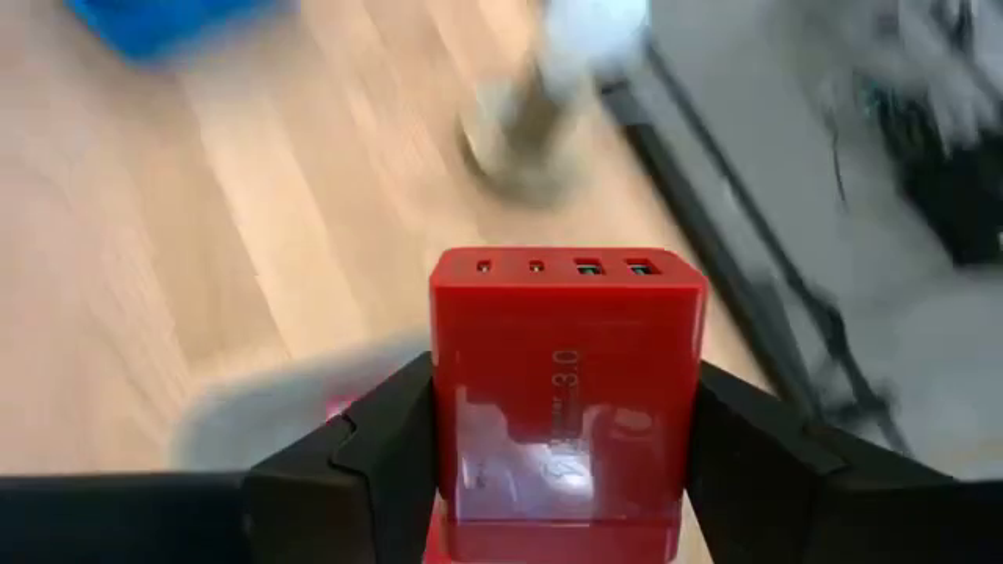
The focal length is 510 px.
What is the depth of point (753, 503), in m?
0.070
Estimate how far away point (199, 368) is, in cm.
26.7
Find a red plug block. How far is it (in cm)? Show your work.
Position in the image: (569, 323)
Opposite edges: (438, 405), (691, 405)
Span in the image = 691 - 438 = 253 px
Actual span ≈ 4.2 cm
Depth = focal length · actual span / span in the image = 510 · 4.2 / 253 = 8.5 cm
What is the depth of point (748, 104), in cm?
49.2
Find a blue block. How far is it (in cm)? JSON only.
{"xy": [144, 25], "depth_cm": 29.6}
